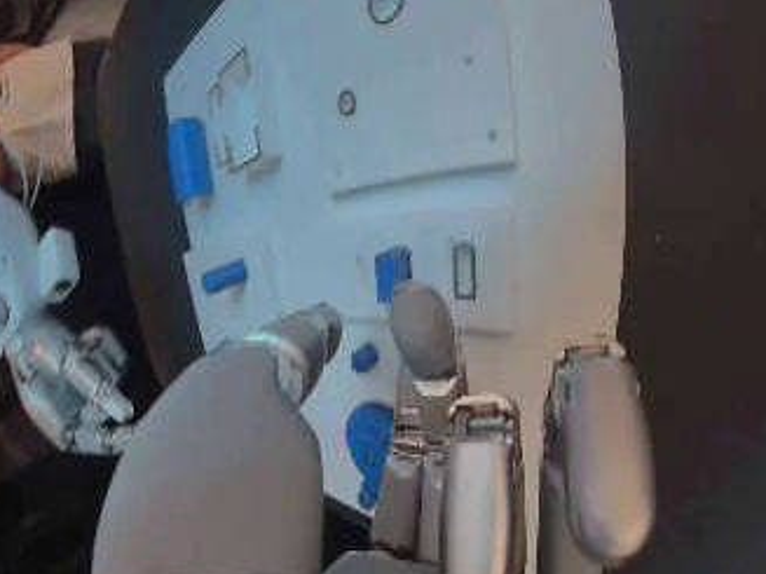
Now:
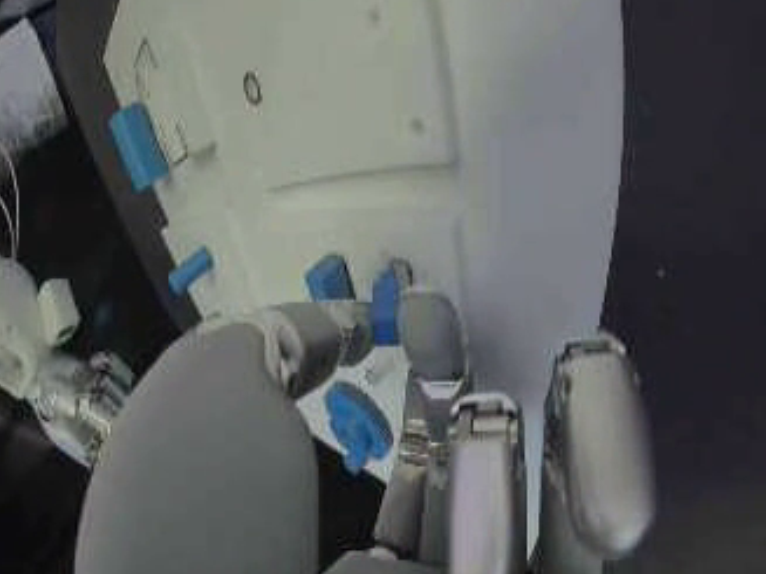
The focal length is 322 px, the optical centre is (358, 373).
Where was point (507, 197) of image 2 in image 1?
[550, 190]
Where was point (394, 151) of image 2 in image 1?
[471, 153]
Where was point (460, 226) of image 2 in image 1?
[514, 215]
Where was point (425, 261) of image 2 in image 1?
[484, 251]
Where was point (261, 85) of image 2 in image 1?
[357, 100]
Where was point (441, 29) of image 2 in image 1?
[511, 75]
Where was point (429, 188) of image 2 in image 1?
[492, 187]
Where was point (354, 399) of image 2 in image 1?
[382, 416]
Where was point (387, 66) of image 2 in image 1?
[473, 93]
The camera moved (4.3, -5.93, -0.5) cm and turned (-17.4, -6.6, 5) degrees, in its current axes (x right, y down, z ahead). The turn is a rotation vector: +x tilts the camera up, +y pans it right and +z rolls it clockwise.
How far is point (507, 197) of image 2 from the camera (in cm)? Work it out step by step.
Match in image 1: (550, 190)
Lens distortion: too large to triangulate
Depth by eye ~ 8.7 cm
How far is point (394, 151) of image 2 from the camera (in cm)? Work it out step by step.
Match in image 1: (471, 153)
Lens distortion: too large to triangulate
Depth by eye ~ 9.6 cm
